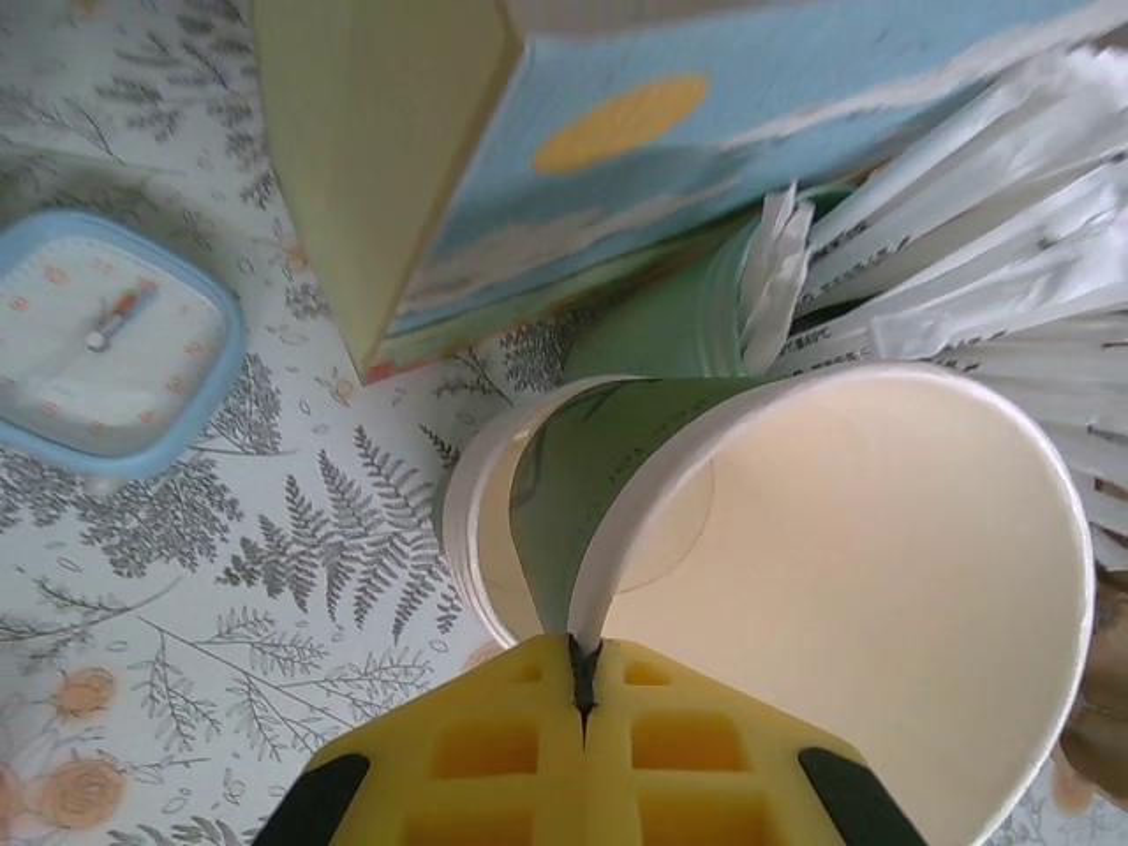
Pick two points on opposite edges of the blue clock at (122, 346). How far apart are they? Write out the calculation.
True span ≈ 10.0 cm
Endpoints: (122, 228), (122, 483)
Span in the image = 483 - 228 = 255 px
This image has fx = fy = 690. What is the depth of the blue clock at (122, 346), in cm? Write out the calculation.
Depth = focal length * true span / span in the image = 690 * 10.0 / 255 = 27.1 cm
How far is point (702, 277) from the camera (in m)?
0.237
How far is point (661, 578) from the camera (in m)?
0.178
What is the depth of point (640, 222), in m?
0.194
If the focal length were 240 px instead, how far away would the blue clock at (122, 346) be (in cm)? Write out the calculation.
Depth = focal length * true span / span in the image = 240 * 10.0 / 255 = 9.4 cm
